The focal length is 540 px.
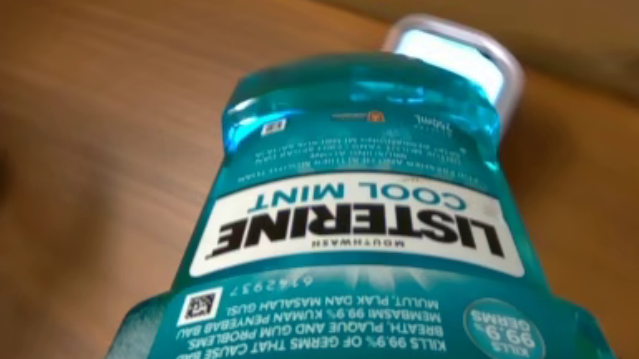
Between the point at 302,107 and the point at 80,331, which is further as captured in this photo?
the point at 80,331

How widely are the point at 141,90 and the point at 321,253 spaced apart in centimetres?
51.9

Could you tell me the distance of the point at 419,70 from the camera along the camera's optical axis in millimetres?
141

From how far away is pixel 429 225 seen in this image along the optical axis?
9.0cm

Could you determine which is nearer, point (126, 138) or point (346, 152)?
point (346, 152)

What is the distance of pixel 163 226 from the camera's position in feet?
1.616

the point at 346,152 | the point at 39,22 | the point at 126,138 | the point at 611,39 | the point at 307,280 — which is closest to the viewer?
the point at 307,280

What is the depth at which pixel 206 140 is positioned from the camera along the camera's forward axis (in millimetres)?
513

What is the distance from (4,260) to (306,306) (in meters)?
0.552

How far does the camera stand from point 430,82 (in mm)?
139

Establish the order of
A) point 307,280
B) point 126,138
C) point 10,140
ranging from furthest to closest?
point 10,140 → point 126,138 → point 307,280

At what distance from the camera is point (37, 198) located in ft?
1.797

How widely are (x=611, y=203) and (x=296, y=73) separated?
0.337 meters

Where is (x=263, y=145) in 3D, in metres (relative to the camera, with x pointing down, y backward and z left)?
(-0.007, -0.115, 0.012)

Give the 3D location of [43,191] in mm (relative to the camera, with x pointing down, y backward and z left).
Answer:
(13, -548, 267)

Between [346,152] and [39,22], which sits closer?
[346,152]

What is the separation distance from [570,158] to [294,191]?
0.366 meters

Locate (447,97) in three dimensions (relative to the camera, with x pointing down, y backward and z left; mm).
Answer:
(-21, -138, -33)

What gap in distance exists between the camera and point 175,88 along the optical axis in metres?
0.547

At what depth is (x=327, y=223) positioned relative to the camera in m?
0.088

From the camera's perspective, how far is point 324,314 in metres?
0.068

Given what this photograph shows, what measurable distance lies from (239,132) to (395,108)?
3.7cm

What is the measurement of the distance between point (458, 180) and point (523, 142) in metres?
0.343
